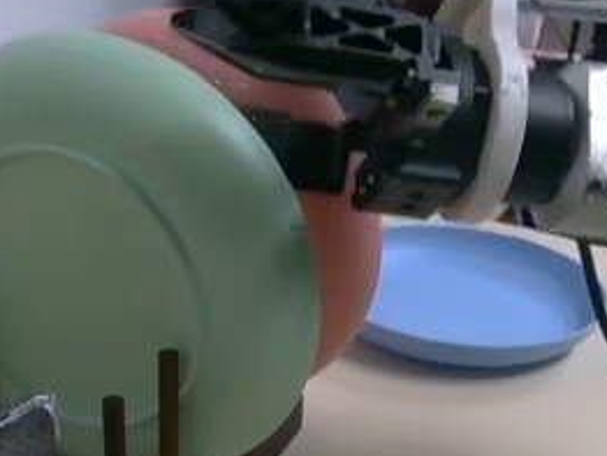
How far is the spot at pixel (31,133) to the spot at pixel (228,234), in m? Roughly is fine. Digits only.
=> 0.08
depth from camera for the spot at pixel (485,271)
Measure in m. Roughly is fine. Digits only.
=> 0.67
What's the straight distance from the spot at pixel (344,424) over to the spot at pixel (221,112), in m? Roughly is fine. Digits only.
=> 0.21
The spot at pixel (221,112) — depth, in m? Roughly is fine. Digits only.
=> 0.32
